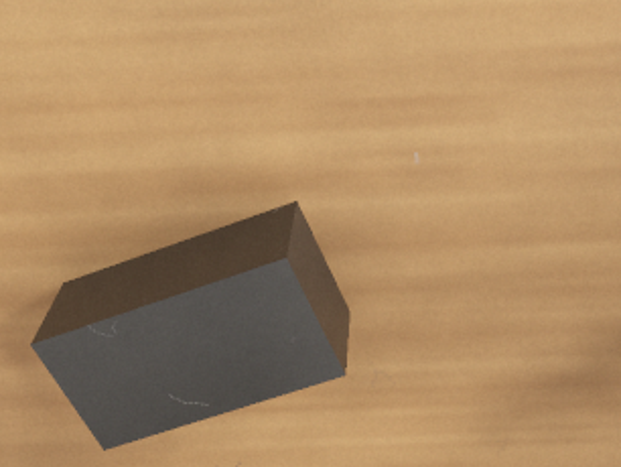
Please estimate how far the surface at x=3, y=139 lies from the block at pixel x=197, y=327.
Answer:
Around 50 millimeters, point to point.
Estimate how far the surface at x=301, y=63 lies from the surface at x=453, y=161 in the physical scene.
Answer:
33 millimeters or so.
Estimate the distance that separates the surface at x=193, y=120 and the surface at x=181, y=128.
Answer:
I get 3 millimeters.
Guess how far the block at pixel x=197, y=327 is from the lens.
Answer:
It's 182 millimeters away.
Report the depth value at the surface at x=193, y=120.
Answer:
It's 187 millimeters away.
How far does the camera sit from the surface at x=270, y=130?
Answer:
Roughly 187 millimeters from the viewpoint.
